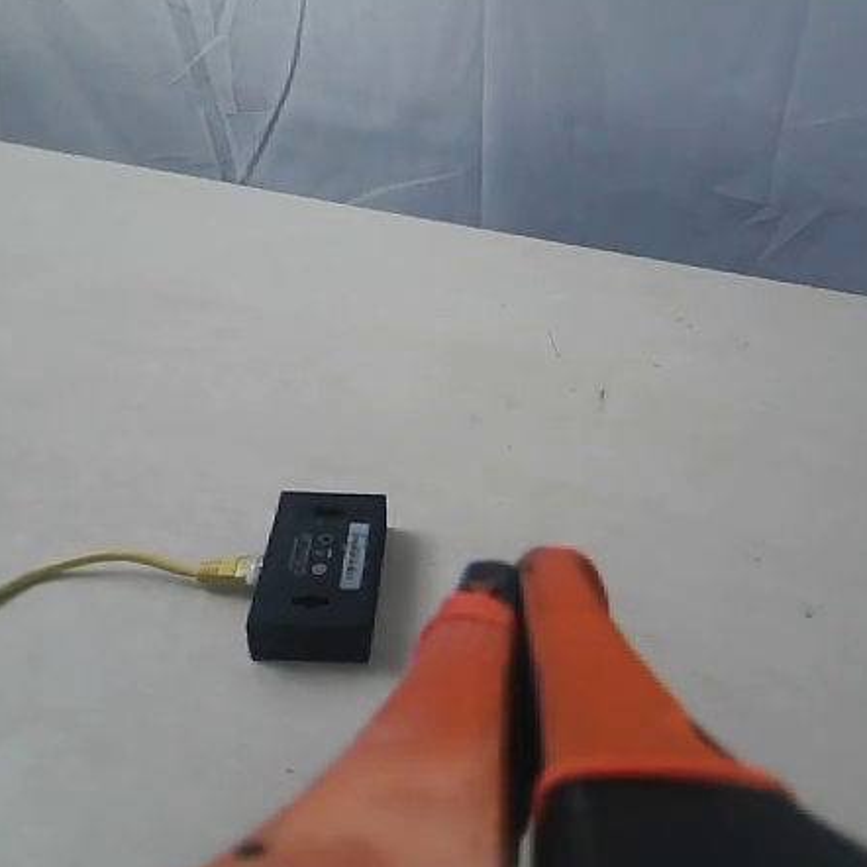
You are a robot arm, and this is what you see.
How distant is the box at [320, 571] from the gripper fingertips? (in mm)
346
